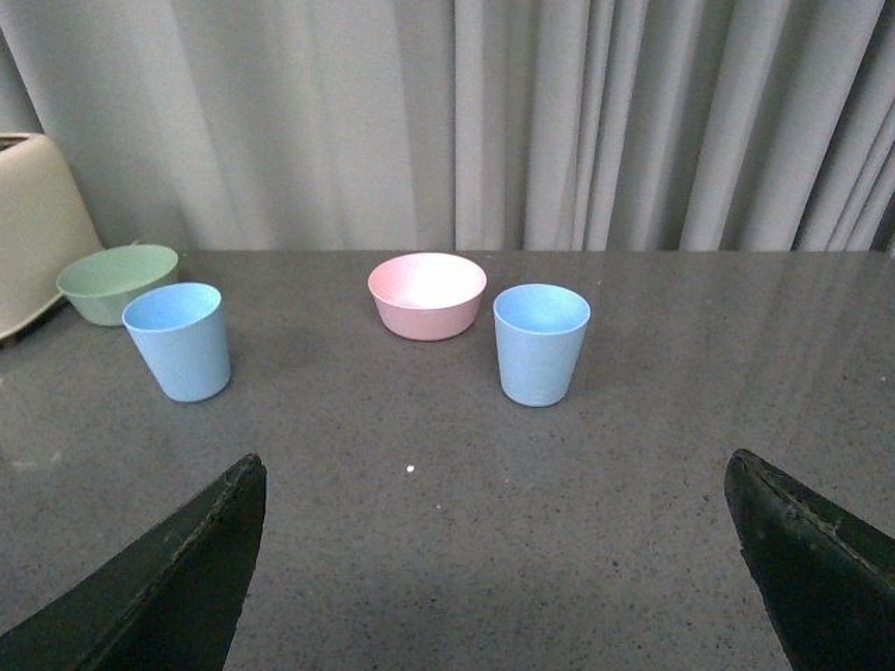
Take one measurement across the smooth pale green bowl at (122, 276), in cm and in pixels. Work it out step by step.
Actual size ≈ 11.8 cm
Edge pixels: (77, 309), (157, 245)
Size in the image = √((157 - 77)² + (309 - 245)²) = 102 px
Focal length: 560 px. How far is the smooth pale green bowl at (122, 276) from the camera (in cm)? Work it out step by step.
Distance from the camera = focal length × actual size / size in the image = 560 × 11.8 / 102 = 64.8 cm
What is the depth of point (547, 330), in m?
0.48
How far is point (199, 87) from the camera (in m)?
0.62
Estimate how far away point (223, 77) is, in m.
0.62
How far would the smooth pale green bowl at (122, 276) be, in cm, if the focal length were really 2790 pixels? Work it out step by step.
Distance from the camera = focal length × actual size / size in the image = 2790 × 11.8 / 102 = 322.8 cm
